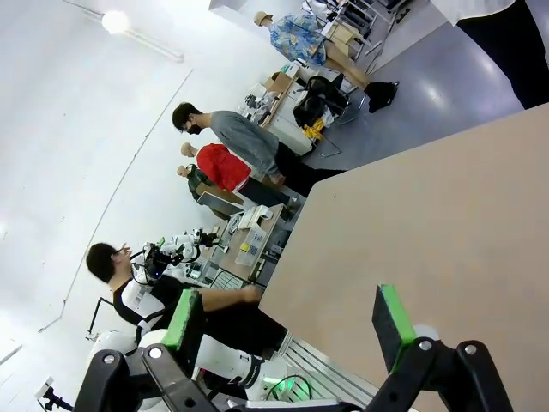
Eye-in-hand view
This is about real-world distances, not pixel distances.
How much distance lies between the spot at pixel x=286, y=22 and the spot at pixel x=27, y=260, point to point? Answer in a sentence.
From the spot at pixel x=286, y=22 to the spot at pixel x=27, y=260 it is 459cm.
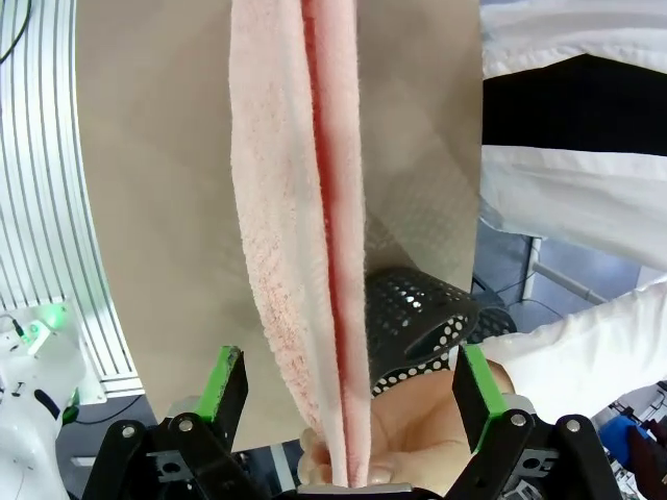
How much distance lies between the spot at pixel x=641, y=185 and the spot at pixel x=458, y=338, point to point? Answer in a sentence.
From the spot at pixel x=641, y=185 to the spot at pixel x=458, y=338 it is 29cm.
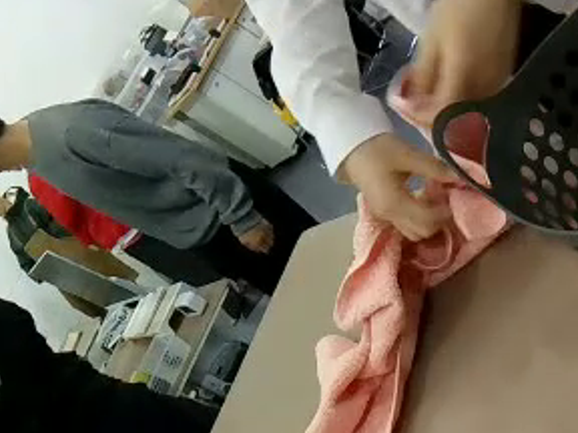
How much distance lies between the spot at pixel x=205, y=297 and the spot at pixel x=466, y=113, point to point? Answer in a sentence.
From the spot at pixel x=205, y=297 to the spot at pixel x=466, y=113 it is 177cm.
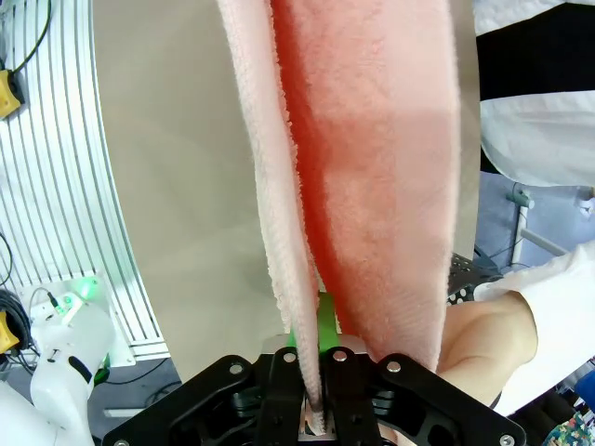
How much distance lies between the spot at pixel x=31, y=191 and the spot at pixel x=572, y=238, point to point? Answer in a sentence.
From the spot at pixel x=31, y=191 to the spot at pixel x=572, y=238 it is 288cm.
